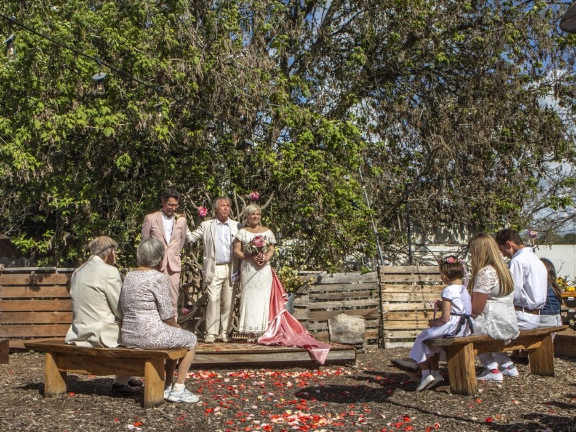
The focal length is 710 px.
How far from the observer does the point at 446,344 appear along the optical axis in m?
6.36

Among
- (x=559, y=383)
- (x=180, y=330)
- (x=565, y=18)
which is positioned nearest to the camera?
(x=565, y=18)

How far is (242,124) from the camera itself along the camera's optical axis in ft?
39.2

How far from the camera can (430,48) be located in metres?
14.9

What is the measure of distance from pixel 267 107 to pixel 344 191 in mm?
1925

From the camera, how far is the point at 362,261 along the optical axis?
47.6 feet

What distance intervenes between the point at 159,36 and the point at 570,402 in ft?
27.1

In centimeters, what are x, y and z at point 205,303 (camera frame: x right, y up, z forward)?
(-131, -139, 1116)

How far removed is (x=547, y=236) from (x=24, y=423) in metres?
14.7

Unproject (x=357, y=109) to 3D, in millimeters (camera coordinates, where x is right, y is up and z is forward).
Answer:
(1489, 2289, 15339)

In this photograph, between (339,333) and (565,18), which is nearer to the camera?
(565,18)

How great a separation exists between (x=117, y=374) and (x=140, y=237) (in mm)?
5379

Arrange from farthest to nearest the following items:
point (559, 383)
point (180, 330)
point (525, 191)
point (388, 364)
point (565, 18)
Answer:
point (525, 191) → point (388, 364) → point (559, 383) → point (180, 330) → point (565, 18)

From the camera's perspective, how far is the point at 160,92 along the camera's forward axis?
37.5ft

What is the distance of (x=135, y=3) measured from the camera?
459 inches

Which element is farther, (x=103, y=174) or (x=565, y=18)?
(x=103, y=174)

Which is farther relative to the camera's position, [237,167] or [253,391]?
[237,167]

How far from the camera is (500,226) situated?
51.6ft

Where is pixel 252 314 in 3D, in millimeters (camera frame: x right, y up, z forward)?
(-505, -1392, 9954)

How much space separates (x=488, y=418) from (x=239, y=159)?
7.22 m

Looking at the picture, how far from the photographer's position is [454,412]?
589cm

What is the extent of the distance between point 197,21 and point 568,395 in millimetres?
8814

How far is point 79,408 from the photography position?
592cm
